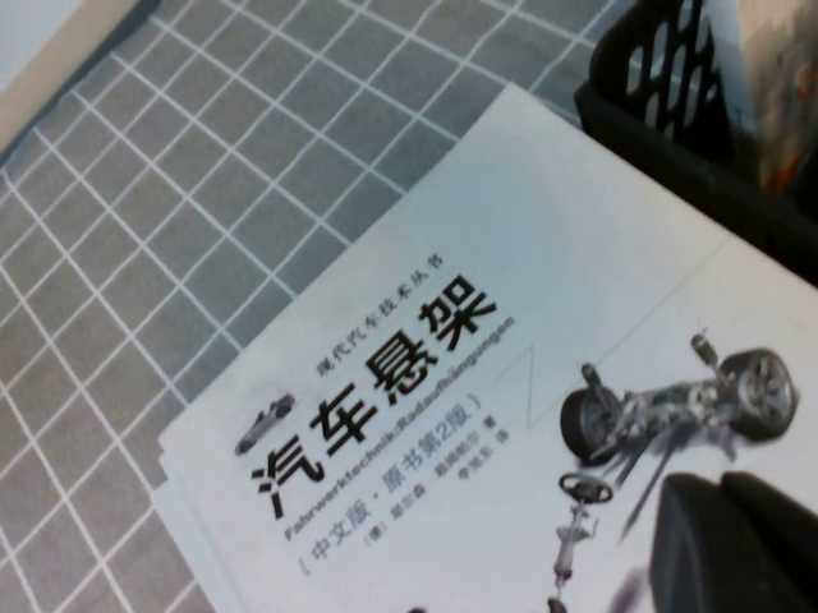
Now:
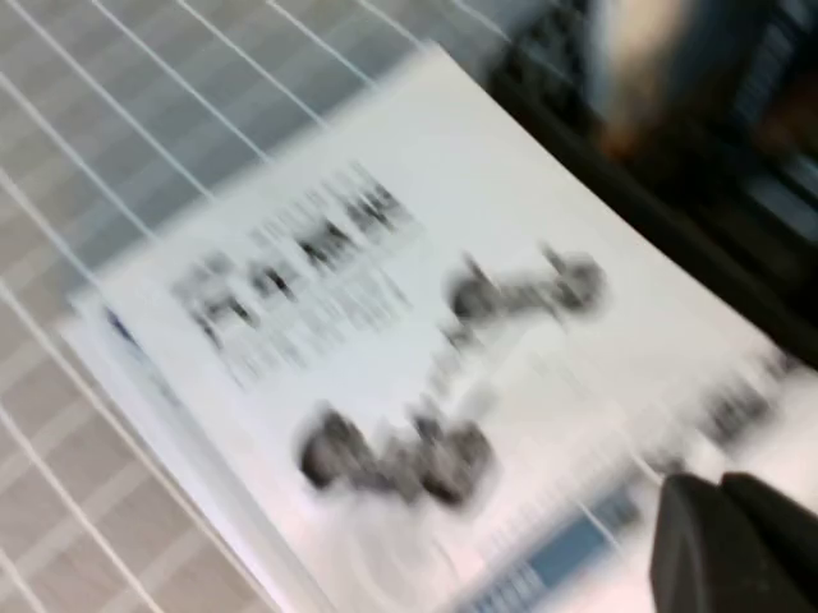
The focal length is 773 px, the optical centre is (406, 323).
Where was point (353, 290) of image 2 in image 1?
[436, 424]
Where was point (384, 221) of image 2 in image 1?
[471, 327]
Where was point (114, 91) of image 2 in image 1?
[214, 209]
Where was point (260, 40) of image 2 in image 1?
[355, 128]
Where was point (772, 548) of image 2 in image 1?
on the gripper
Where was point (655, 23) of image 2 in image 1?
out of view
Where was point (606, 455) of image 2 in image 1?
out of view
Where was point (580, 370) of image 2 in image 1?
hidden
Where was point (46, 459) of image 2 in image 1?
out of view
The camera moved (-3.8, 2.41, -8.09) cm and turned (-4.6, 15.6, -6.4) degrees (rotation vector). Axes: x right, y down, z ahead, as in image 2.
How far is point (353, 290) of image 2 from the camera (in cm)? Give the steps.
Same point in image 1: (436, 424)
Lens distortion: small
With the camera's turn undone = (436, 424) rotated by (4.6, -15.6, 6.4) degrees = (215, 354)
Parallax in x = 215 - 353 = -138 px
Pixels from centre = 215 - 406 = -191 px
Depth = (focal length * move right - pixels from centre * move ahead) / parallax = (773 * (-3.8) - (-191) * (-8.09)) / (-138) = (-2937.4 - 1545.19) / (-138) = -4482.59 / (-138) = 32.5 cm
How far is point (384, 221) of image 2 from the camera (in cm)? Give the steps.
Same point in image 1: (471, 327)
Lens distortion: small
With the camera's turn undone = (471, 327) rotated by (4.6, -15.6, 6.4) degrees = (262, 260)
Parallax in x = 262 - 384 = -122 px
Pixels from centre = 262 - 406 = -144 px
Depth = (focal length * move right - pixels from centre * move ahead) / parallax = (773 * (-3.8) - (-144) * (-8.09)) / (-122) = (-2937.4 - 1164.96) / (-122) = -4102.36 / (-122) = 33.6 cm
